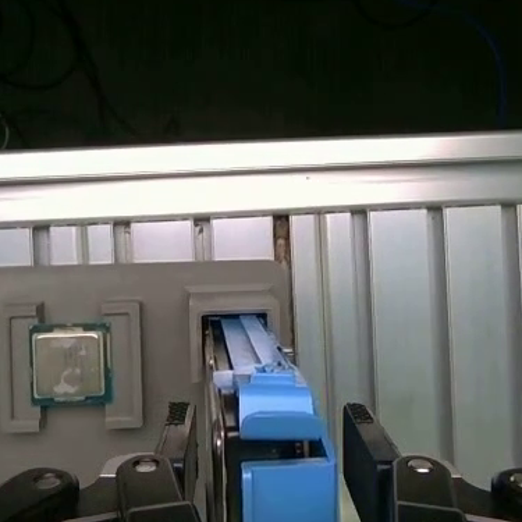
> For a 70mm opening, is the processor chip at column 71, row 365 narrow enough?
Yep
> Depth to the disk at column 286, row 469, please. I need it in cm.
11.8cm
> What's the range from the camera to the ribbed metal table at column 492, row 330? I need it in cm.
28.3cm
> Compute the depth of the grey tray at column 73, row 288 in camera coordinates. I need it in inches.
10.4in
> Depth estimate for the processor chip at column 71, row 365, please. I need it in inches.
9.9in
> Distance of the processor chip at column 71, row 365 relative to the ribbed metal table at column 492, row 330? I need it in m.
0.210m
